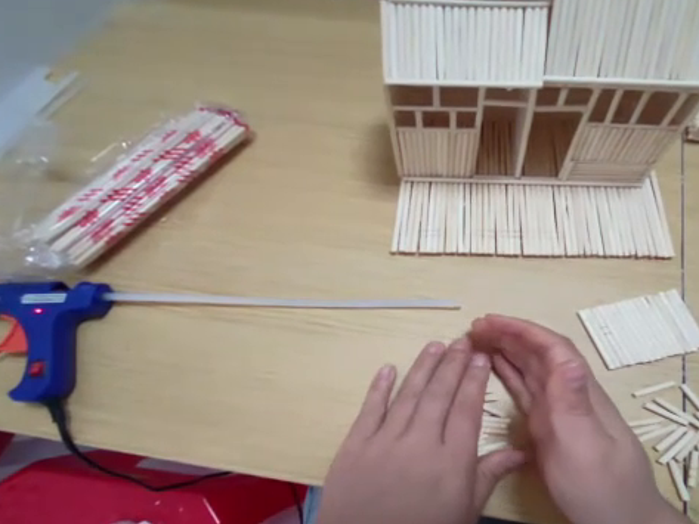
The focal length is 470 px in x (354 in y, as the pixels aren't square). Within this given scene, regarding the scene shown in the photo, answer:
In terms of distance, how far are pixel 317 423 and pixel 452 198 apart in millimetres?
242

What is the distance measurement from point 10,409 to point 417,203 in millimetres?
331

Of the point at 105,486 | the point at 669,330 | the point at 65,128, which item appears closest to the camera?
the point at 669,330

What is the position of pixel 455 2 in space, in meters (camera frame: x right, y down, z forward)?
(0.064, -0.200, 0.283)

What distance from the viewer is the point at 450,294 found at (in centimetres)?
33.2

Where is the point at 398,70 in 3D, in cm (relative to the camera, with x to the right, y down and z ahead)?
(3.2, -15.3, 29.4)

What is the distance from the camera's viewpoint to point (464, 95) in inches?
12.10

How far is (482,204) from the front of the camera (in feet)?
1.21

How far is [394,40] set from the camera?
0.962 ft

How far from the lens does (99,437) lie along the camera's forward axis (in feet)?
1.04

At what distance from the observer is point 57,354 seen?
34.3 cm

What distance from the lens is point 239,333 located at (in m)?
0.34

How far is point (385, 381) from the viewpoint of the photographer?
29.7 cm

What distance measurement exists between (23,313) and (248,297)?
14.4 cm

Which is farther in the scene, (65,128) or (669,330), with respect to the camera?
(65,128)

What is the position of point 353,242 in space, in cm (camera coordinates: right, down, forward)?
(0.5, -1.9, 37.6)

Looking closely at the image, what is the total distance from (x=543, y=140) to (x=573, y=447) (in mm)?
341

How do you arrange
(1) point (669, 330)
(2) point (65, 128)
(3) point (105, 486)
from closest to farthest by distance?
1. (1) point (669, 330)
2. (2) point (65, 128)
3. (3) point (105, 486)

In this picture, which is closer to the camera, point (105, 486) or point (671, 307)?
point (671, 307)

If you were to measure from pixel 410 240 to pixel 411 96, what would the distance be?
128mm

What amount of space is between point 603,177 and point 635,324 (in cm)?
15.8

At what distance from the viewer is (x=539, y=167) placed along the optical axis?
0.38 metres
